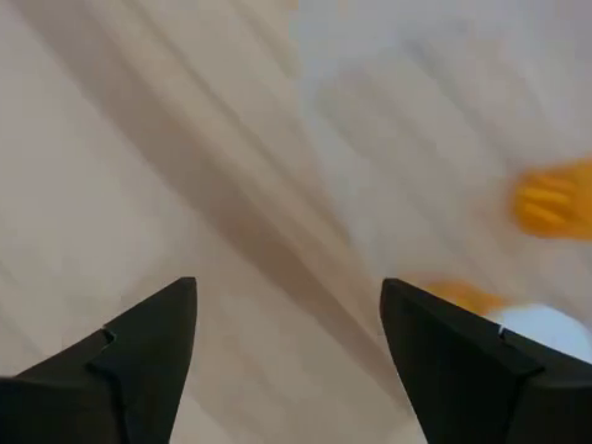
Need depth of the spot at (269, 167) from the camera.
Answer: 8.3 inches
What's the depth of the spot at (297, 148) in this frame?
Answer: 8.4 inches
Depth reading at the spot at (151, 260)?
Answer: 8.1 inches
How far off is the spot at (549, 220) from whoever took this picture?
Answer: 8.1 inches
